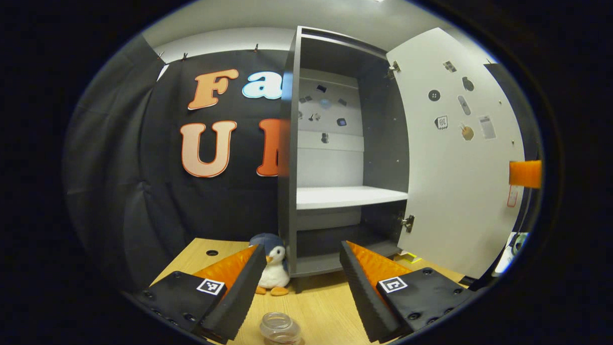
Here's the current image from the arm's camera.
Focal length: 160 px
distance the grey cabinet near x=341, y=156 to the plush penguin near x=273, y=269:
53.5 centimeters
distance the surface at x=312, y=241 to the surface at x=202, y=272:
47.8 centimeters
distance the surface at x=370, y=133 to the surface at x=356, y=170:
19.0 centimeters
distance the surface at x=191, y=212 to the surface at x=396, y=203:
91.9 centimeters
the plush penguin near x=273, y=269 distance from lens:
37.1 centimeters
